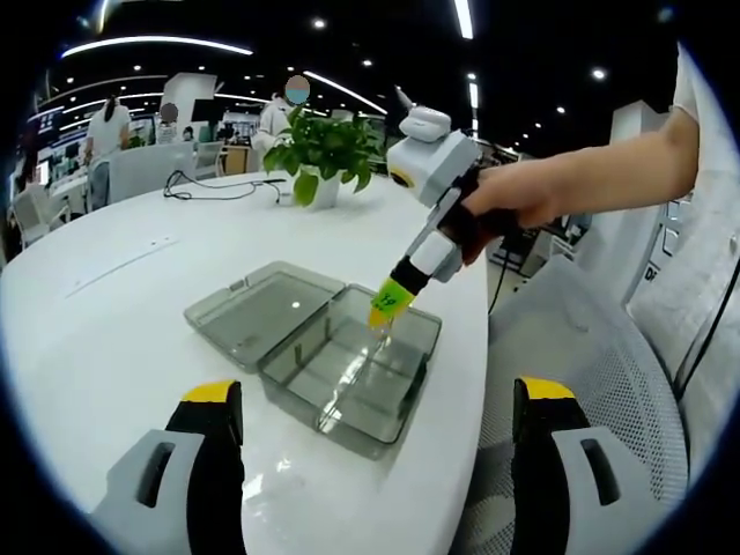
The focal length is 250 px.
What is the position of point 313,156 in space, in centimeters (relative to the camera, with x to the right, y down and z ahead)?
(-16.6, -32.1, 58.6)

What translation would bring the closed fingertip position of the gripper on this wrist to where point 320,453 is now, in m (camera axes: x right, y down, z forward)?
(-0.046, 0.081, 0.035)

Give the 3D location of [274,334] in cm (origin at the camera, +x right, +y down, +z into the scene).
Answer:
(-9.8, 5.7, 21.7)

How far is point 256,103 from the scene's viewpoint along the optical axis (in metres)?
3.834

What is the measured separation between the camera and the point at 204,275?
0.304 metres

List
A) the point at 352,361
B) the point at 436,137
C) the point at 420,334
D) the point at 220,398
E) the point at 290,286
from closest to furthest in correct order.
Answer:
the point at 220,398, the point at 436,137, the point at 352,361, the point at 420,334, the point at 290,286

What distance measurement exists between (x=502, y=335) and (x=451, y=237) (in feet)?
0.725

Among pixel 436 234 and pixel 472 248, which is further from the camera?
pixel 472 248

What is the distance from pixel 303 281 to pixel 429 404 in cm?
21.4

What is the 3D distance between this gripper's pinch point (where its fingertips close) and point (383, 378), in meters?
0.125

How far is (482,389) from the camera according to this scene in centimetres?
23.9

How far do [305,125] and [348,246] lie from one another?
412mm

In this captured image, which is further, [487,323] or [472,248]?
[487,323]

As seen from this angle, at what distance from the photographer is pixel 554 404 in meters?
0.069

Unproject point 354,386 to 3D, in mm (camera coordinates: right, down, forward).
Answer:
(-20, 106, 216)

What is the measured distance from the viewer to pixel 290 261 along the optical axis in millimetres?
397

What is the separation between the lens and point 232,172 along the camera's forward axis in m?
3.754

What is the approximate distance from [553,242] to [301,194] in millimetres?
2633

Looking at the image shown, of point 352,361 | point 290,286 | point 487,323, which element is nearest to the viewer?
point 352,361

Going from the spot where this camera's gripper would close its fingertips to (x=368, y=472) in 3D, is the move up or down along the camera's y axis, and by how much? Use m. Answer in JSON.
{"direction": "down", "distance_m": 0.093}

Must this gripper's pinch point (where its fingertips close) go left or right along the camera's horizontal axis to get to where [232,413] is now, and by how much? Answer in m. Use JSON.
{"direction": "left", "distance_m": 0.058}

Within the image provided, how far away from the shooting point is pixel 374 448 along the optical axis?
0.536 feet

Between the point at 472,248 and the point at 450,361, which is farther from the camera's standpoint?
the point at 450,361

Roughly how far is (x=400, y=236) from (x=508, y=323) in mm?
373

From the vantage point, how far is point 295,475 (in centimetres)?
12.8

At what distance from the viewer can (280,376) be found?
0.634 feet

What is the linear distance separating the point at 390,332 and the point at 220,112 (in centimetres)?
434.2
